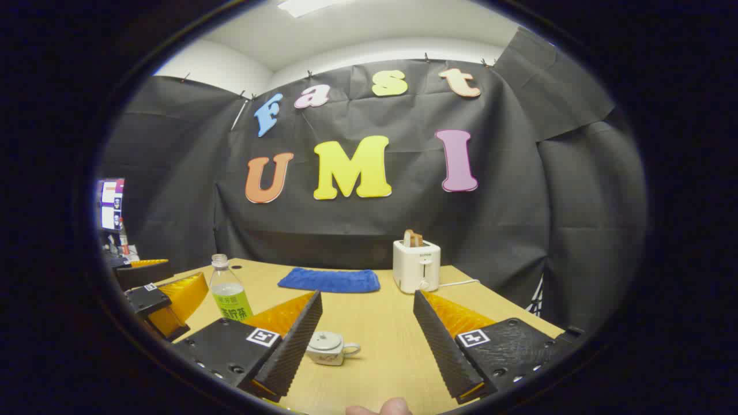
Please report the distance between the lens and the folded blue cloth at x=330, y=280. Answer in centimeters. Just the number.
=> 60.6
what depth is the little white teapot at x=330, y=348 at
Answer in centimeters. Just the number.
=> 18.9
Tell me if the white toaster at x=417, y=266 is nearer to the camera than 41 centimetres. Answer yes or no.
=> No.
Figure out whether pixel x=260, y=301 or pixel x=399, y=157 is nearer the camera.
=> pixel x=260, y=301
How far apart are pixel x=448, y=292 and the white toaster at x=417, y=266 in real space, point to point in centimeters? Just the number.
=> 15.4
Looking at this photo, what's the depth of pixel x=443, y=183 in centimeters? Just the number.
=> 70.5
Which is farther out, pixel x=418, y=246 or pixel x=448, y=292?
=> pixel x=418, y=246
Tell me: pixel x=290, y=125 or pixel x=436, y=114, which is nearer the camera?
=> pixel x=436, y=114
